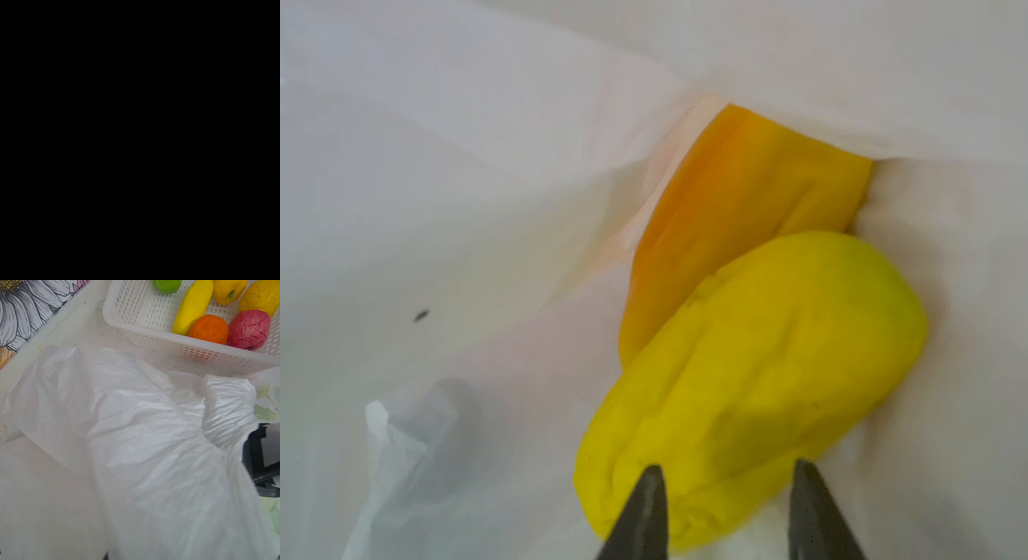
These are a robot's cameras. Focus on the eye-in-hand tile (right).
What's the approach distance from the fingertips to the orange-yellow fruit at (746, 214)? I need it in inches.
2.4 inches more.
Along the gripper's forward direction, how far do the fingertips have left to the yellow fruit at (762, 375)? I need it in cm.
Around 2.2 centimetres forward.
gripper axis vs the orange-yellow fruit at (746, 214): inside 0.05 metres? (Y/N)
Y
